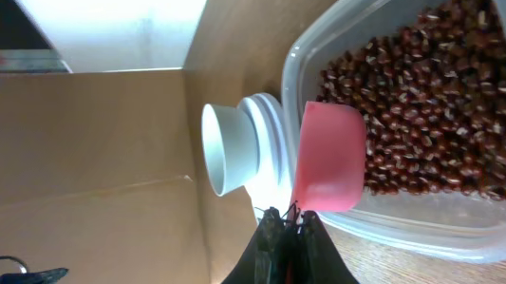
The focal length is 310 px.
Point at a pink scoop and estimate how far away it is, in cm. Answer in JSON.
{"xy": [328, 187], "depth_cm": 10.7}
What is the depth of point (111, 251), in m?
1.002
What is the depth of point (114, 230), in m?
1.017
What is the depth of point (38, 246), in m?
0.931
